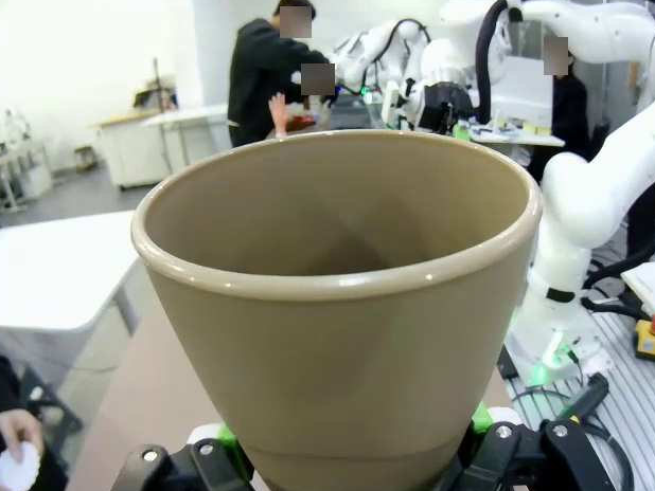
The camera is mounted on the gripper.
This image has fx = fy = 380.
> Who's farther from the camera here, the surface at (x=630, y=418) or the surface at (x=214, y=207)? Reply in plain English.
Looks like the surface at (x=630, y=418).
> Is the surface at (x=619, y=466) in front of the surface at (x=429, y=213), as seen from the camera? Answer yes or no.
No
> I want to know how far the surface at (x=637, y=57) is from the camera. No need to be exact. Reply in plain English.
It's about 18 inches away.
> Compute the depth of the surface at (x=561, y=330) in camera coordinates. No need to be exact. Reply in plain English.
It's roughly 25 inches from the lens.
